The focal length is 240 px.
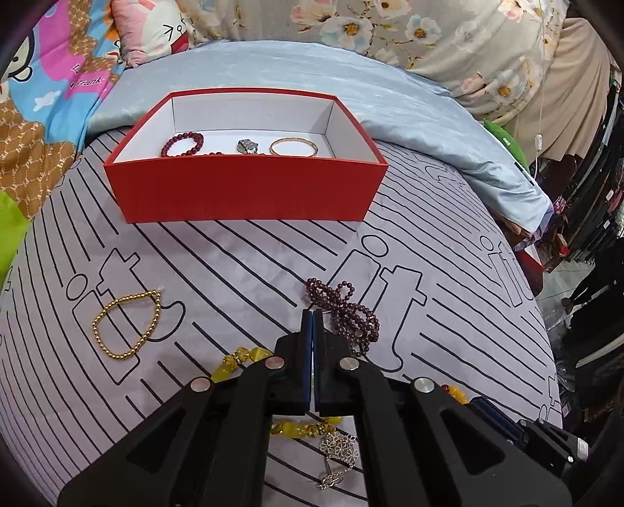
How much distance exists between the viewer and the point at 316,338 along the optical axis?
0.10m

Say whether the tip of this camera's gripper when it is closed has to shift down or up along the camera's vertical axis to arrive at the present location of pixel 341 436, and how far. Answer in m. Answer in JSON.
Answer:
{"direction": "down", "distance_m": 0.078}

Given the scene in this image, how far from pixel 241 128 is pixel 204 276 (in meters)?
0.23

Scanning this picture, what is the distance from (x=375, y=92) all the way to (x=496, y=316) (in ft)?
1.74

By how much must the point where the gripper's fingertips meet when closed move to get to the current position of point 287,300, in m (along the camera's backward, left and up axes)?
(-0.032, 0.017, 0.003)

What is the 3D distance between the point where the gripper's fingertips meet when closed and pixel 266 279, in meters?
0.05

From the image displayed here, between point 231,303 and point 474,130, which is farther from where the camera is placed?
point 474,130

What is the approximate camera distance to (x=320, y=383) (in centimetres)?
7.3

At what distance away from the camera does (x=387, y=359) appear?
0.15 meters

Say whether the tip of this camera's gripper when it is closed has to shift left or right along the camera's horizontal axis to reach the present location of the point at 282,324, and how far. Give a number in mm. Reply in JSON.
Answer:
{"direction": "left", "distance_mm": 19}

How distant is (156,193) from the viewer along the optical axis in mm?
153

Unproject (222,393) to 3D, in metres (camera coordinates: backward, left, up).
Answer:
(-0.068, 0.031, -0.048)

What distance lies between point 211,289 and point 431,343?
170 mm

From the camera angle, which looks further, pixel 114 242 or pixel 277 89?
pixel 277 89

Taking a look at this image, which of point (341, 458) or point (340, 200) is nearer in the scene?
point (341, 458)

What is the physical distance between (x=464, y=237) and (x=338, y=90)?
1.195ft

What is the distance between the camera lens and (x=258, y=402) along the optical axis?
59 millimetres

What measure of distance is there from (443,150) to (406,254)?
11.01 inches

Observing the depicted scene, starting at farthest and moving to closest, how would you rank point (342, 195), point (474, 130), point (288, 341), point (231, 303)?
point (474, 130), point (342, 195), point (231, 303), point (288, 341)

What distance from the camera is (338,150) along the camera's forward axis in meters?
0.28

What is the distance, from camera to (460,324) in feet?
0.58

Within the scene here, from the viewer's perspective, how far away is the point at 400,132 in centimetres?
33.3

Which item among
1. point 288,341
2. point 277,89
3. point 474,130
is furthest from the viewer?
point 474,130

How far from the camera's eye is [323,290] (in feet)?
0.55

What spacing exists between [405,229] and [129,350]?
259 mm

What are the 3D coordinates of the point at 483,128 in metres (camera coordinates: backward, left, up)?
(-0.753, -0.759, 0.555)

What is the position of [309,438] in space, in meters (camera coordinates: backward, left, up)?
(-0.112, 0.002, -0.111)
